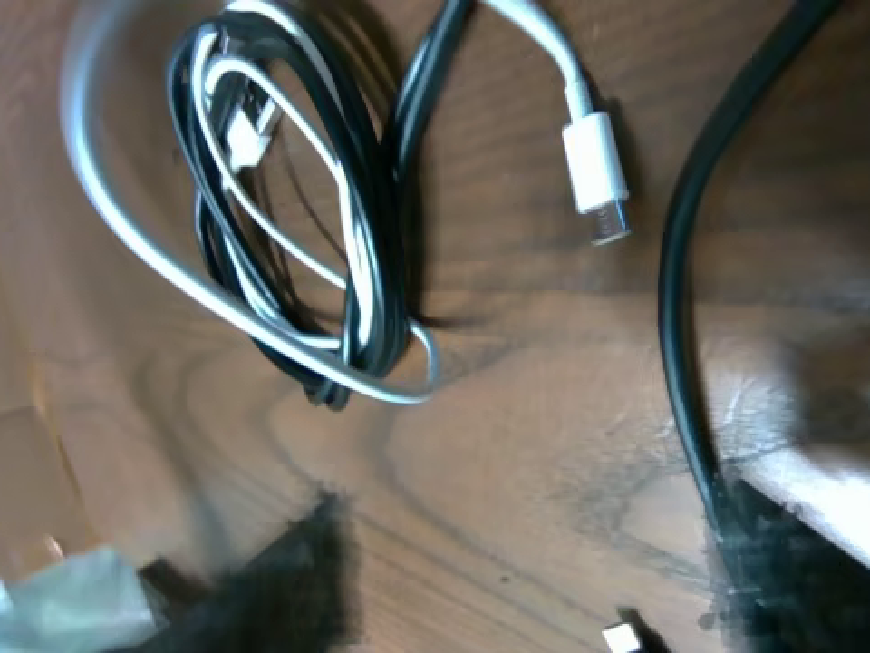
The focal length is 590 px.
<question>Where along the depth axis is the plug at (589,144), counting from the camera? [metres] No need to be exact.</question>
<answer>0.11 metres.</answer>
